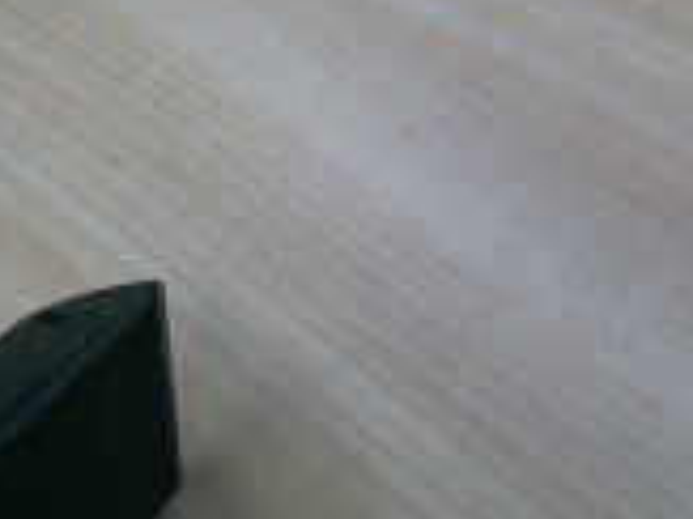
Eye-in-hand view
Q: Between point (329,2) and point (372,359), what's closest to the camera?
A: Point (372,359) is closer.
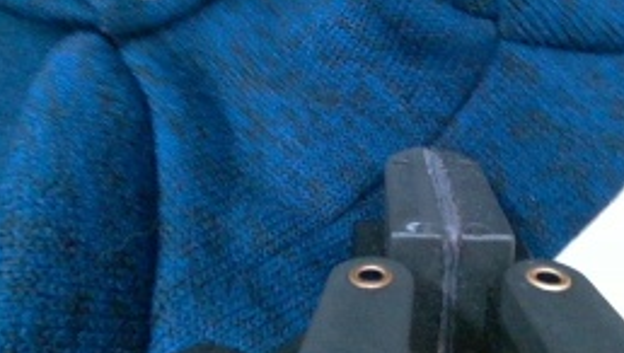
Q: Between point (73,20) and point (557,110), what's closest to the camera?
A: Point (557,110) is closer.
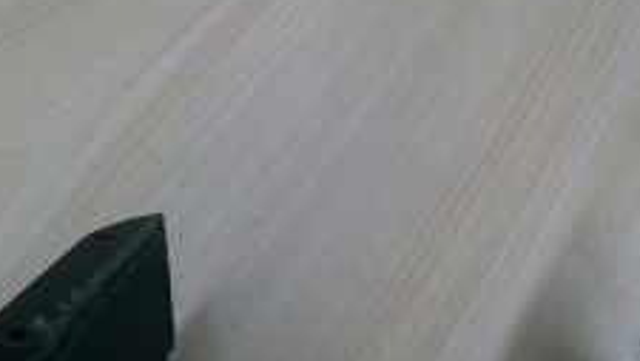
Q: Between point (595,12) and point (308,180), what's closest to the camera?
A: Point (308,180) is closer.
